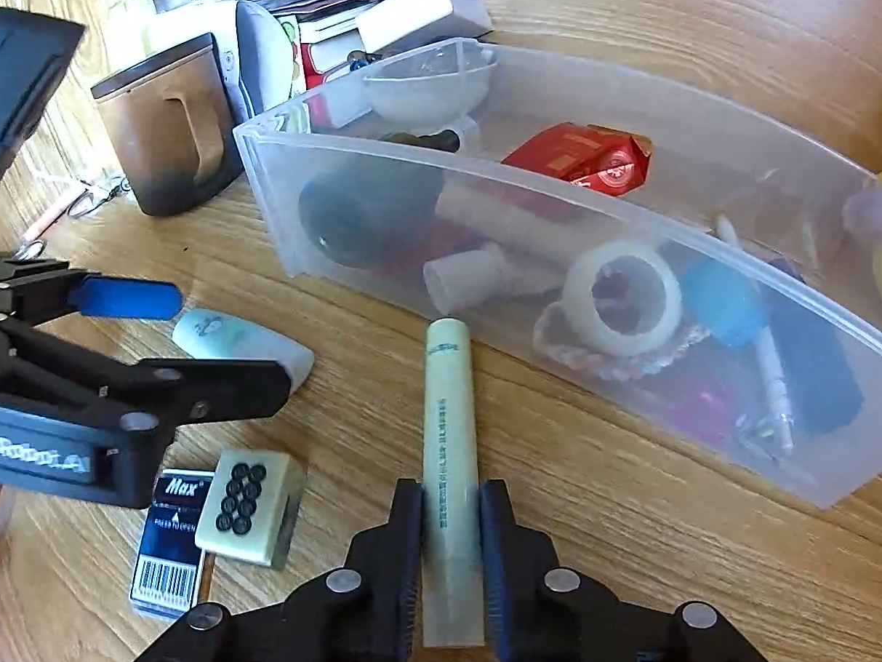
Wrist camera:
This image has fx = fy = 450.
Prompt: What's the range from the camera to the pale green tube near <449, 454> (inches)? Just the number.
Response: 5

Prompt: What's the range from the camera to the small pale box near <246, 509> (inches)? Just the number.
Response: 5

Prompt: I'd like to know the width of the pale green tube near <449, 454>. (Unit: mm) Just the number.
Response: 16

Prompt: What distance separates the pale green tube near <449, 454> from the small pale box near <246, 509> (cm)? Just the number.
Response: 6

